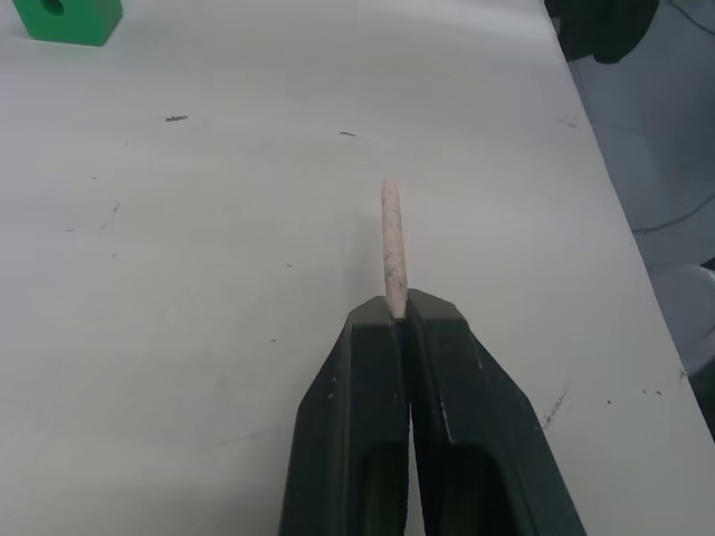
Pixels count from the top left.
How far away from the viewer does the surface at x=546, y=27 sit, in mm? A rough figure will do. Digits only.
235
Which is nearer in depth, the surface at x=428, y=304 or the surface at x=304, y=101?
surface at x=428, y=304
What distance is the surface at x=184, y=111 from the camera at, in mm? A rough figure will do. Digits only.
159
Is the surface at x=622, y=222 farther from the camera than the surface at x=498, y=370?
Yes
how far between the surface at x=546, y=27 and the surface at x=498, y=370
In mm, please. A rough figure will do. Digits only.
235
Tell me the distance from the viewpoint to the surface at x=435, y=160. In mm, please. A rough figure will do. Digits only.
159
